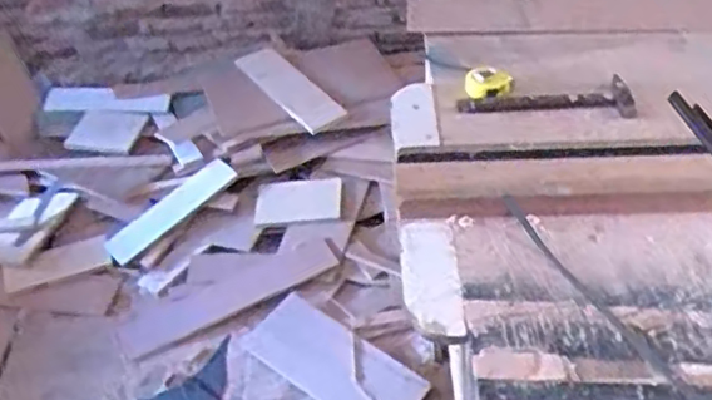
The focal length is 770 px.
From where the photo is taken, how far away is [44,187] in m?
2.288

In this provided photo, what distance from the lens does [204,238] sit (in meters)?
2.187

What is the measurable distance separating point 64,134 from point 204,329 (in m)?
1.086

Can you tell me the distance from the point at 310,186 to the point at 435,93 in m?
1.020

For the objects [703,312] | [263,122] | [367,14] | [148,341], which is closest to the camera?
[703,312]

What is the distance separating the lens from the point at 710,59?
4.312 feet

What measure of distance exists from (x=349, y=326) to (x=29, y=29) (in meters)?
1.644

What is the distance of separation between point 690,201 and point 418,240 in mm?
389

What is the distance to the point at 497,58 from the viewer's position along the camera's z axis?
136.0 centimetres

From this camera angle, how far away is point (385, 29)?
106.85 inches

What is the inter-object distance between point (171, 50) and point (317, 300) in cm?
116.3

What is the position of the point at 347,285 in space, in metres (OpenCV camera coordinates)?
(-0.022, 0.229, 2.070)

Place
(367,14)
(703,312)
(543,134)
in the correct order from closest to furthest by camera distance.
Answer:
(703,312)
(543,134)
(367,14)

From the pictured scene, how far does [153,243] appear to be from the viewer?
7.158ft

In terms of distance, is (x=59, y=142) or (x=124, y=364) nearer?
(x=124, y=364)

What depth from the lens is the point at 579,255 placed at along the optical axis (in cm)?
99.9

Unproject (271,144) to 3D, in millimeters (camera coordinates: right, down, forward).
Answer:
(-260, -169, 2361)

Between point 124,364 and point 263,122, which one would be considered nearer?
point 124,364

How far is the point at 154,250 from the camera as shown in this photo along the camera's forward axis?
217.0 cm

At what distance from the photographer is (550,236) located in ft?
3.365

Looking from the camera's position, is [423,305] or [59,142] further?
[59,142]

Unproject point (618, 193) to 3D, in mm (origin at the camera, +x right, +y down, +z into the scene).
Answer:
(366, -9, 1073)

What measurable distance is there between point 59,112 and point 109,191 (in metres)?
0.628
